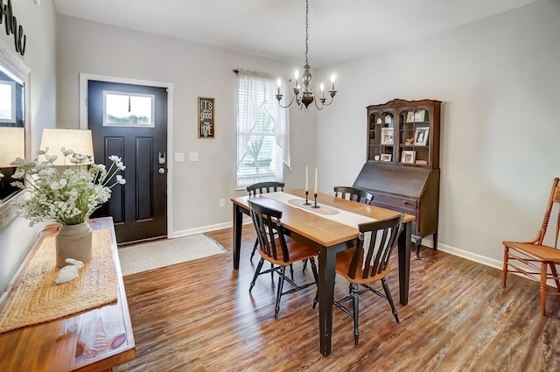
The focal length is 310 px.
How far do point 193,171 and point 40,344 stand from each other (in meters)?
3.53

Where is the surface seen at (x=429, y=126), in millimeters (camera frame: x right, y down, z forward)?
(1784, -711, 3689)

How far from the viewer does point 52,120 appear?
295cm

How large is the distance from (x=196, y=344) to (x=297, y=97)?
7.97ft

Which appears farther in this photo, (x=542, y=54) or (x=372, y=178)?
(x=372, y=178)

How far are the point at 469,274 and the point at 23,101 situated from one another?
12.8 feet

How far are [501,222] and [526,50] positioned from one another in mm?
1752

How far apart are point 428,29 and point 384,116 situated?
1112 millimetres

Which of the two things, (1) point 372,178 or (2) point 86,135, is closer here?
(2) point 86,135

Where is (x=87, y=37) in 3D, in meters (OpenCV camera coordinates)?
(-2.19, -1.70, 3.52)

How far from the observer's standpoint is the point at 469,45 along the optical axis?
345 cm

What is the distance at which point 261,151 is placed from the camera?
5.03 metres

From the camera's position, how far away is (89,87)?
3592 millimetres

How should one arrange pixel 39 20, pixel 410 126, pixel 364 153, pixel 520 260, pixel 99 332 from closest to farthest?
pixel 99 332
pixel 39 20
pixel 520 260
pixel 410 126
pixel 364 153

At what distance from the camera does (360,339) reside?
2133 millimetres

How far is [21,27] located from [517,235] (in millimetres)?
4387

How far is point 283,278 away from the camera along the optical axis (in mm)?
2439

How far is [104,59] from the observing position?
3.63 meters

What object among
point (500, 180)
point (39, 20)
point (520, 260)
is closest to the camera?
point (39, 20)

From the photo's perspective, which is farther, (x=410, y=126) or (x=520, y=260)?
(x=410, y=126)

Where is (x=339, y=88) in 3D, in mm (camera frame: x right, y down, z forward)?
(979, -1586, 5039)

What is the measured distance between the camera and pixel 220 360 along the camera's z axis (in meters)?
1.93

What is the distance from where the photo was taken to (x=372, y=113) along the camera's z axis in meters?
4.28
